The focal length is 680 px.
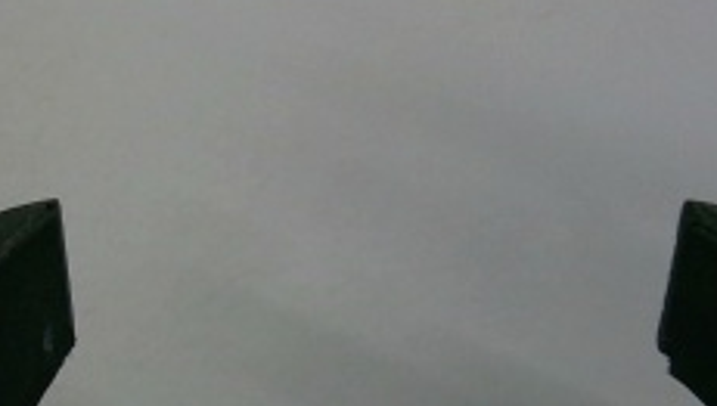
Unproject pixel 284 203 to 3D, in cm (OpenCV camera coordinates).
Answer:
(-1.8, 0.0, 15.6)

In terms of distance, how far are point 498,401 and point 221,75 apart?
107 millimetres

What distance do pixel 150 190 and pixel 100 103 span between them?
0.035 meters

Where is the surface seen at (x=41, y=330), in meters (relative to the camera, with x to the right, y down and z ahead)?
(-0.039, 0.016, 0.080)

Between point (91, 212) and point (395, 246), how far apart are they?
7.2cm

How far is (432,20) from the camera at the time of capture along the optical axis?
19.0 centimetres

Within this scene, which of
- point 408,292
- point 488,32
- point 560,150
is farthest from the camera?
point 488,32

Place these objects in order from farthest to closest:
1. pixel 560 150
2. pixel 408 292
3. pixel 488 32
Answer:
1. pixel 488 32
2. pixel 560 150
3. pixel 408 292

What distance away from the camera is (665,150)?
0.535ft

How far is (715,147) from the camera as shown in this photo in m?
0.163

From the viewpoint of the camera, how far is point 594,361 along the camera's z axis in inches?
5.29

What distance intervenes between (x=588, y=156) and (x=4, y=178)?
0.142m

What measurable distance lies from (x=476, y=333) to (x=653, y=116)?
74mm

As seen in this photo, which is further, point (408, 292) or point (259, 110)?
point (259, 110)

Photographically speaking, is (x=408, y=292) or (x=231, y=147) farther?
(x=231, y=147)

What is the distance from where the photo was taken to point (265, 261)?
0.147 m

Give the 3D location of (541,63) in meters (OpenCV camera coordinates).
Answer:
(0.047, -0.037, 0.180)

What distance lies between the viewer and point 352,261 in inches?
5.80

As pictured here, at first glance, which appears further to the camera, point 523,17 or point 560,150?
point 523,17

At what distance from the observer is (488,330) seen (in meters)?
0.138

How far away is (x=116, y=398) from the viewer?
13.0cm

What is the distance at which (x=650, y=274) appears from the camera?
0.475 feet

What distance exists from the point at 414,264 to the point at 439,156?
0.030 metres
